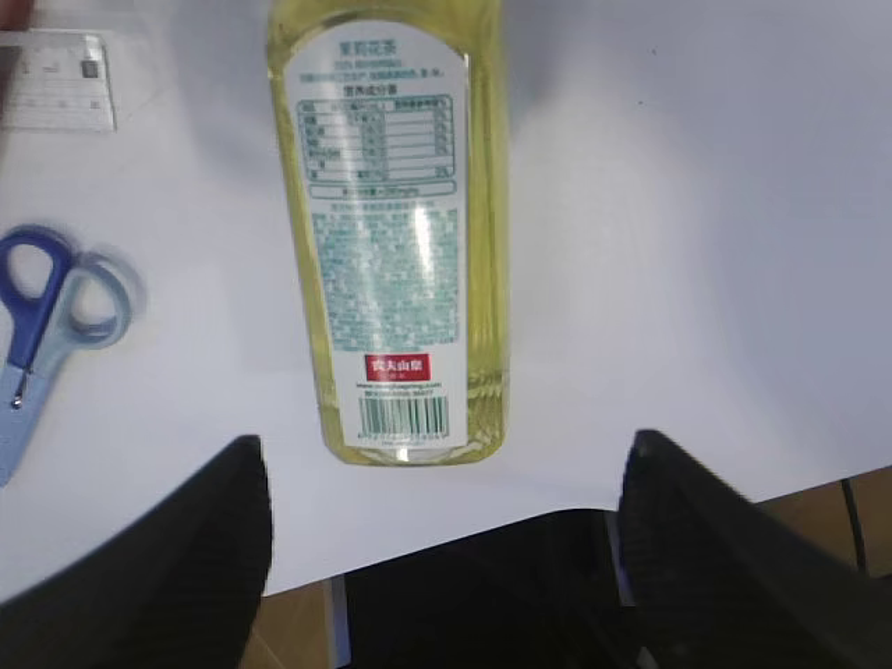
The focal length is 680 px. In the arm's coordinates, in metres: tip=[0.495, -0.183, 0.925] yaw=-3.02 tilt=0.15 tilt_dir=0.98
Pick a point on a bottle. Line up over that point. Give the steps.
Bottle: at (389, 222)
Where the gripper would land: (465, 267)
Offset right in the picture ≈ -0.020 m
Offset up in the picture ≈ 0.012 m
Picture right, in the arm's axes = (cos(yaw), sin(yaw)) = (cos(-3.02), sin(-3.02)) = (-0.993, -0.121)
Picture up, in the arm's axes = (-sin(yaw), cos(yaw)) = (0.121, -0.993)
Move = offset right × picture right + offset up × picture up = -0.020 × (-0.993, -0.121) + 0.012 × (0.121, -0.993) = (0.021, -0.009) m
New position = tip + move = (0.495, -0.183) + (0.021, -0.009) = (0.516, -0.192) m
Distance to move = √(0.021² + (-0.009)²) = 0.023 m
Lined up to begin with (within 0.02 m)? 0.023 ≥ 0.02, so no
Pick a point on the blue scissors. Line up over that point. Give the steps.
Blue scissors: at (43, 305)
Where the gripper would land: (465, 267)
Offset right in the picture ≈ -0.157 m
Offset up in the picture ≈ -0.049 m
Picture right, in the arm's axes = (cos(yaw), sin(yaw)) = (cos(-3.02), sin(-3.02)) = (-0.993, -0.121)
Picture up, in the arm's axes = (-sin(yaw), cos(yaw)) = (0.121, -0.993)
Move = offset right × picture right + offset up × picture up = -0.157 × (-0.993, -0.121) + (-0.049) × (0.121, -0.993) = (0.150, 0.068) m
New position = tip + move = (0.495, -0.183) + (0.150, 0.068) = (0.645, -0.115) m
Distance to move = √(0.150² + 0.068²) = 0.165 m
Lined up to begin with (within 0.02 m)? 0.165 ≥ 0.02, so no
